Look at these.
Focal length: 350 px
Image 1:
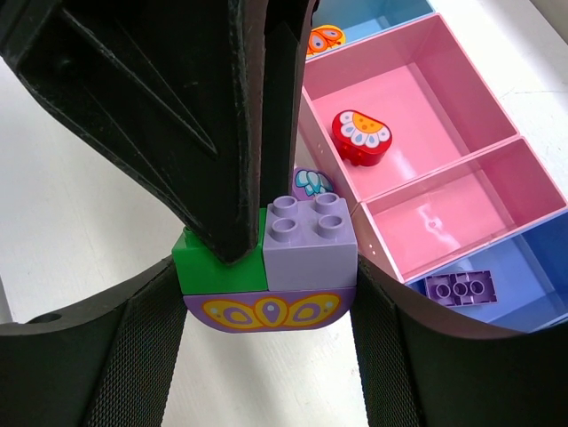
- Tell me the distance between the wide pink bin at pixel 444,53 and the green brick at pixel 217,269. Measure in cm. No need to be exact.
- It's about 36 centimetres.
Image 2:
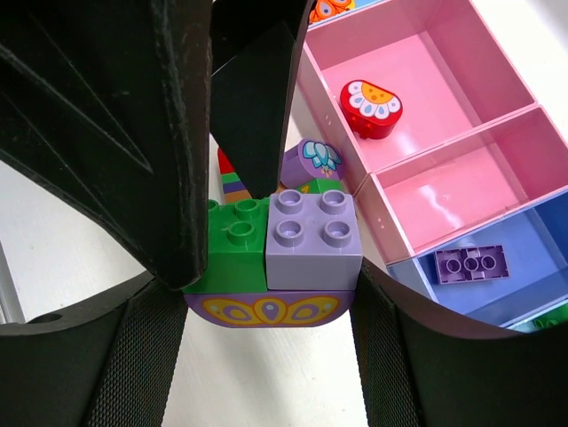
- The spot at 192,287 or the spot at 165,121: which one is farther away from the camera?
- The spot at 192,287, by depth.
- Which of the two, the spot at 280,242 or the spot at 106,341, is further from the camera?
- the spot at 280,242
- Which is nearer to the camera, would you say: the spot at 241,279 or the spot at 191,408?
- The spot at 241,279.
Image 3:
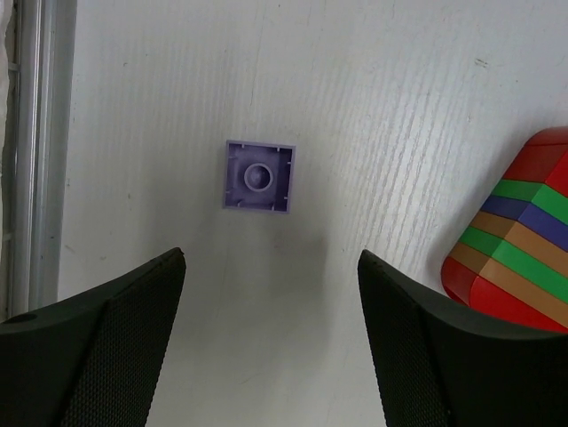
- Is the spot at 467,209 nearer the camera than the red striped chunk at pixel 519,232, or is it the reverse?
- It looks like the red striped chunk at pixel 519,232 is nearer.
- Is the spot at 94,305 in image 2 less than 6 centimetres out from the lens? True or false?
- False.
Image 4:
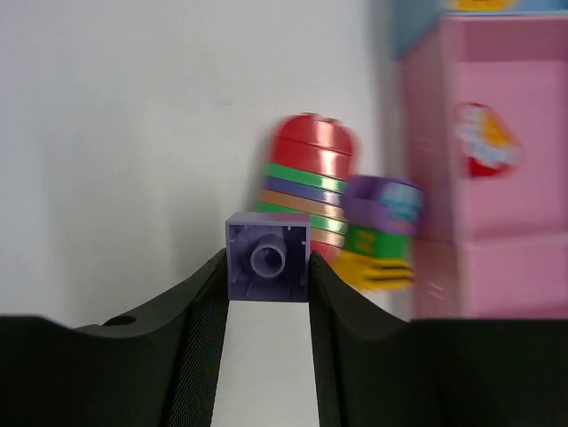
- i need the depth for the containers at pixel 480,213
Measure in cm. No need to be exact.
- The containers at pixel 480,213 sits about 30 centimetres away.
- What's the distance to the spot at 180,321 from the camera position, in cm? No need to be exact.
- 8 centimetres, roughly.
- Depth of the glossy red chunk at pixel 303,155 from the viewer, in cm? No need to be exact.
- Estimated at 25 centimetres.
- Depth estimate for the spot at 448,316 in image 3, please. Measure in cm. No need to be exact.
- I'd say 8 centimetres.
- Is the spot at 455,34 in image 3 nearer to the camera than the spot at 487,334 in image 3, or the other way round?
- Looks like the spot at 487,334 in image 3.
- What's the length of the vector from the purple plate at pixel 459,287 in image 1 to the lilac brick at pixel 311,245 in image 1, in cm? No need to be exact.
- roughly 28 centimetres
